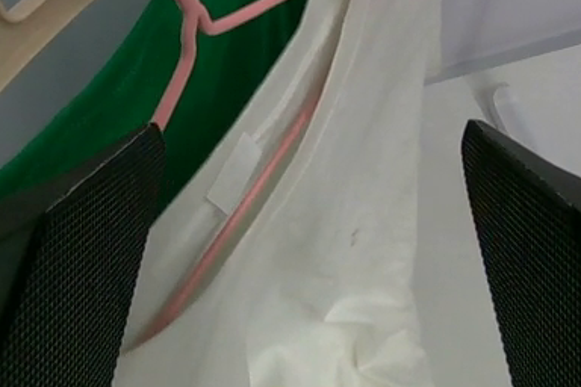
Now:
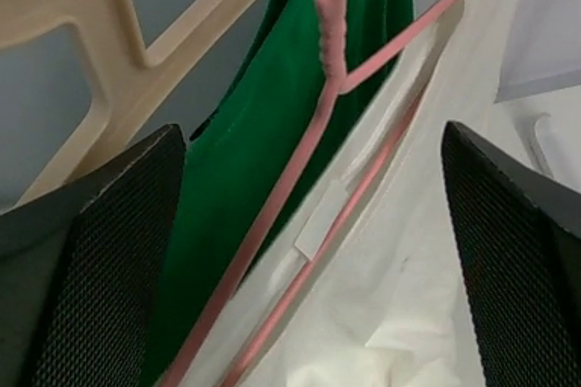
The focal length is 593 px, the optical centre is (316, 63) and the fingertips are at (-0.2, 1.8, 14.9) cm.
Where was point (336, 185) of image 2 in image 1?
[247, 139]
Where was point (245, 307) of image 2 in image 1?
[160, 252]
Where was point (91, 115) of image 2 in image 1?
out of view
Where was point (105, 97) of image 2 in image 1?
out of view
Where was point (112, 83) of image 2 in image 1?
out of view
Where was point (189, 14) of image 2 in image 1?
out of view
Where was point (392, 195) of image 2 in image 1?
[321, 156]
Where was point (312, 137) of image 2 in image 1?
[182, 73]
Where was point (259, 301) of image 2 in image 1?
[173, 249]
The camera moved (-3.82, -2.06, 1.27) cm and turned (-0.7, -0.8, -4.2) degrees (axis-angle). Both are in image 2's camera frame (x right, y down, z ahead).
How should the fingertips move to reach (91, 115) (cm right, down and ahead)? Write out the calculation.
Same point in image 1: out of view, so can't triangulate
Depth by eye ≈ 14.6 cm
Right of the camera = (x - centre x) * depth / focal length = (91 - 316) * 14.6 / 593 = -5.5 cm
Down from the camera = (y - centre y) * depth / focal length = (115 - 63) * 14.6 / 593 = 1.3 cm
From the fingertips = (right, down, depth) - fingertips = (-5.5, 1.3, 14.6) - (-0.2, 1.8, 14.9) = (-5.3, -0.5, -0.3) cm
Between the fingers? no
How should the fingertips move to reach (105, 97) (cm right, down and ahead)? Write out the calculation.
Same point in image 1: out of view, so can't triangulate
Depth by eye ≈ 14.3 cm
Right of the camera = (x - centre x) * depth / focal length = (105 - 316) * 14.3 / 593 = -5.1 cm
Down from the camera = (y - centre y) * depth / focal length = (97 - 63) * 14.3 / 593 = 0.8 cm
From the fingertips = (right, down, depth) - fingertips = (-5.1, 0.8, 14.3) - (-0.2, 1.8, 14.9) = (-4.9, -1.0, -0.6) cm
Between the fingers? maybe
